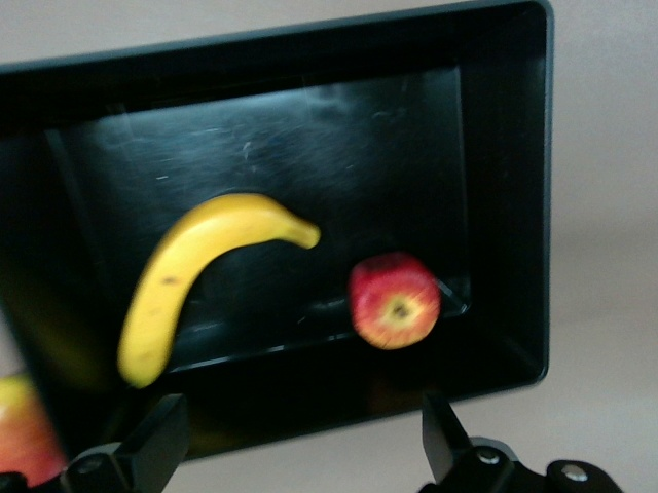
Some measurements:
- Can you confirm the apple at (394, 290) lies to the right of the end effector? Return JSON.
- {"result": true}
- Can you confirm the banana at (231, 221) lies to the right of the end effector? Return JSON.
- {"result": false}
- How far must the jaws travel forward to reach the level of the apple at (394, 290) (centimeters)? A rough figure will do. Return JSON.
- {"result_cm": 12}
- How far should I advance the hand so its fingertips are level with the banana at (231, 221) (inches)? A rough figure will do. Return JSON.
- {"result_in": 5}
